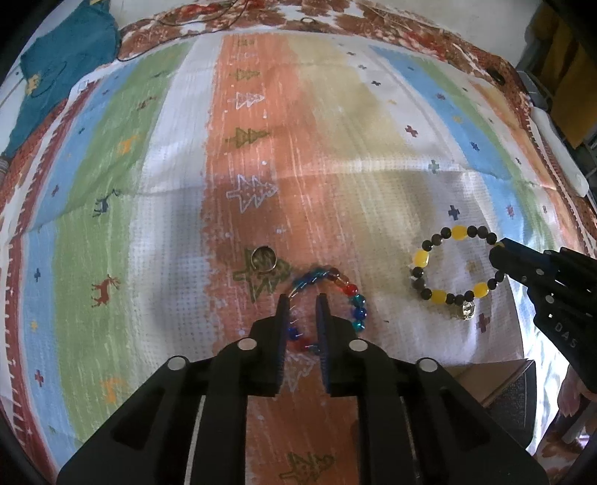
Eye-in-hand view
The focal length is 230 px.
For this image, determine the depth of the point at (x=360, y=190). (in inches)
7.6

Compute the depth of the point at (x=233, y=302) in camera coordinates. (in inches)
5.8

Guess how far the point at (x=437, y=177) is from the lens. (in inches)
8.2

